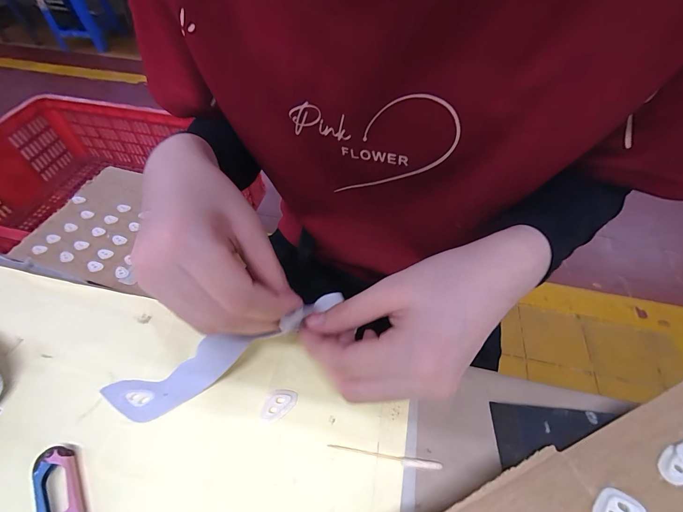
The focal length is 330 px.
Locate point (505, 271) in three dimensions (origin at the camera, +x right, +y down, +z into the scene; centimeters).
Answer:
(9.5, 0.9, 18.9)

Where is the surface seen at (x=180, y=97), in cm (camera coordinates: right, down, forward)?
(-15.8, -15.5, 31.8)

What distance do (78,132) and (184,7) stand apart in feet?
3.02

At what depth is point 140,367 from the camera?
0.23 meters

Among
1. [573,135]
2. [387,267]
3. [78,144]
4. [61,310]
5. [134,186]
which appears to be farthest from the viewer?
[78,144]

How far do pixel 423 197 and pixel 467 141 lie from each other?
6.6 cm

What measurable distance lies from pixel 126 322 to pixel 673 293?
159.5 centimetres

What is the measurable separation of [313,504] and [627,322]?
1272 mm

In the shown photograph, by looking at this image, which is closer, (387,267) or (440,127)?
(440,127)

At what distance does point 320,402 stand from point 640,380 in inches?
43.83

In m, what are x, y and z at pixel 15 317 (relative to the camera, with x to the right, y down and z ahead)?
(-0.245, 0.046, 0.245)

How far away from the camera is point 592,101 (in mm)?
187

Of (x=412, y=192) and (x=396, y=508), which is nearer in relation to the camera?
(x=396, y=508)

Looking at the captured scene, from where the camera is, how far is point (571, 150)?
215mm

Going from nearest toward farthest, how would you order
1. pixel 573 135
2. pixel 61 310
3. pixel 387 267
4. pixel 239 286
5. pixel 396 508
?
pixel 239 286 < pixel 396 508 < pixel 573 135 < pixel 61 310 < pixel 387 267

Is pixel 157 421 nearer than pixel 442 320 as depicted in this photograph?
No

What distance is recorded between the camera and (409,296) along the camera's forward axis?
18.2 cm

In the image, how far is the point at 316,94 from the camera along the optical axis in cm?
24.3

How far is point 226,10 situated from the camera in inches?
8.50

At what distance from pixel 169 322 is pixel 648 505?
0.992 ft

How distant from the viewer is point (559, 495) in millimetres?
167

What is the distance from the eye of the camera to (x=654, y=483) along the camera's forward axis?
0.557 feet

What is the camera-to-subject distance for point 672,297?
44.27 inches
